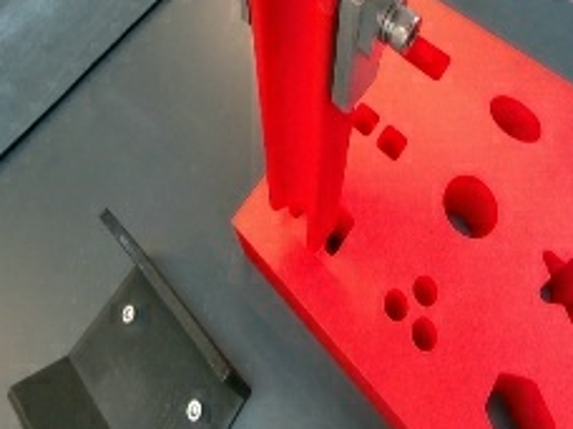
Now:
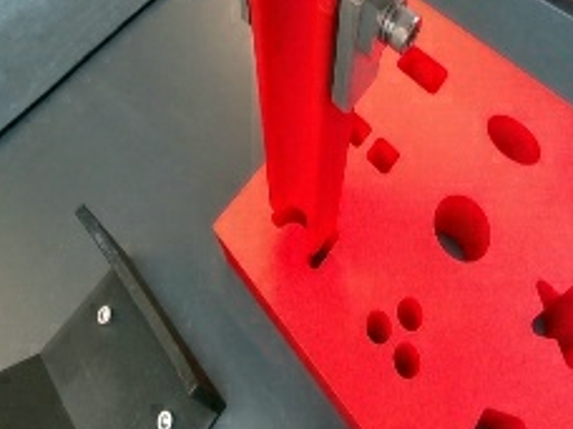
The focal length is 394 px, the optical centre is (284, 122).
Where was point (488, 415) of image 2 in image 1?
[503, 379]
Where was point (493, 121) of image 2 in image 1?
[495, 103]
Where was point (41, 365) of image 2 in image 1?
[70, 366]
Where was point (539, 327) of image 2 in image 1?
[546, 294]
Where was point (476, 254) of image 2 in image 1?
[484, 230]
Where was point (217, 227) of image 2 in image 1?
[235, 221]
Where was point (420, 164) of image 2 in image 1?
[428, 148]
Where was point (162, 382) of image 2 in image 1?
[188, 373]
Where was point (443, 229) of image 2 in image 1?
[452, 209]
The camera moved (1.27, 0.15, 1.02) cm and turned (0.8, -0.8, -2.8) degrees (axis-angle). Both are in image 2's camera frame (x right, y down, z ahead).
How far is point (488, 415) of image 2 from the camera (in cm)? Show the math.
Same point in image 1: (503, 379)
Lens distortion: small, but non-square pixels can throw off triangulation
Estimated depth ≈ 21.6 cm
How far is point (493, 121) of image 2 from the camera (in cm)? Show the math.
Same point in image 1: (495, 103)
Lens distortion: small
Corrected for the turn = (495, 103) rotated by (-0.8, 0.8, 2.8) degrees = (503, 119)
Parallax in x = 503 - 493 = 10 px
Pixels from centre = 503 - 284 = 219 px
Depth = (focal length * move right - pixels from centre * move ahead) / parallax = (394 * 1.27 - 219 * 1.02) / 10 = (500.38 - 223.38) / 10 = 277 / 10 = 27.7 cm
